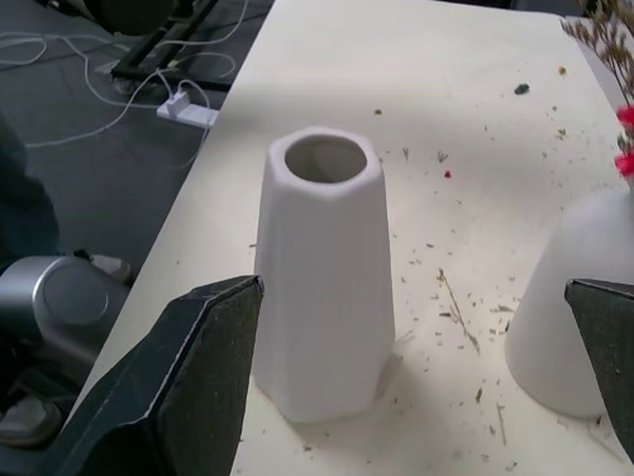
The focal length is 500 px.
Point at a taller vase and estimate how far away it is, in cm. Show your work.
Pixel: (325, 327)
Endpoints: (258, 274), (390, 275)
Size in pixels = √((390 − 258)² + (275 − 274)²) = 132 px
True size ≈ 5.4 cm
Depth = focal length × true size / size in pixels = 500 × 5.4 / 132 = 20.5 cm
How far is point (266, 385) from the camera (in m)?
0.248
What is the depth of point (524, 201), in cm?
39.5
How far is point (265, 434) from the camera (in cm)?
24.4
